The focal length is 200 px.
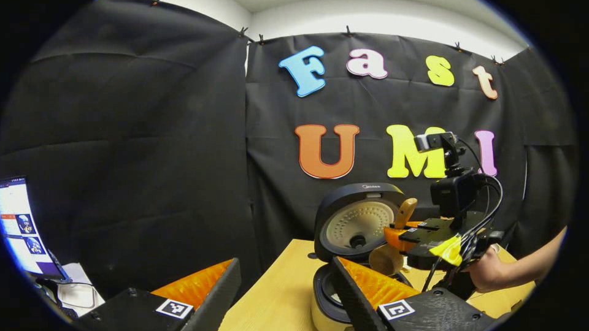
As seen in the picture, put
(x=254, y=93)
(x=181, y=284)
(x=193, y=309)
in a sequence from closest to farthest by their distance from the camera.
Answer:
(x=193, y=309), (x=181, y=284), (x=254, y=93)

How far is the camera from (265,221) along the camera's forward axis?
1003 millimetres

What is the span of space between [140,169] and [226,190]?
1.396 ft

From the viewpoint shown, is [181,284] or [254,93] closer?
[181,284]

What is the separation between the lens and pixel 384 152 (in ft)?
2.830

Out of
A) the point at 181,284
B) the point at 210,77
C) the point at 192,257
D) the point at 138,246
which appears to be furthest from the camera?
the point at 210,77

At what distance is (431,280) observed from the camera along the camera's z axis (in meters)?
0.415

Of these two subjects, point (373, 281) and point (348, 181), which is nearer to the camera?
point (373, 281)

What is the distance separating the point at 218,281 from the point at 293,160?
34.70 inches

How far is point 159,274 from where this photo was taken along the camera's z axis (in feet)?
1.738

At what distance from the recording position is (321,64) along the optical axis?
923 mm

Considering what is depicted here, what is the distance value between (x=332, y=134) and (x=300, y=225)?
545 millimetres

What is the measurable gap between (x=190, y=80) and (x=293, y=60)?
56.7 centimetres

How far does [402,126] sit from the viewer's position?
0.839 m

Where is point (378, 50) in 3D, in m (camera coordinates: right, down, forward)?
(0.463, -0.736, 0.836)

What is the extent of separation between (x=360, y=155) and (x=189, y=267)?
983 mm

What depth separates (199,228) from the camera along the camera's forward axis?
732mm

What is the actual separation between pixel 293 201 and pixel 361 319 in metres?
0.900

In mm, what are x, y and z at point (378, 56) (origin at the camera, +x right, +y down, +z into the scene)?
(450, -681, 839)

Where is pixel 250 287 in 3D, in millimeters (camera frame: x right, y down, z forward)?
(-264, 816, 930)

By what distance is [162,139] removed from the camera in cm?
61.3

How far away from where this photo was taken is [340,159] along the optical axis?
914mm
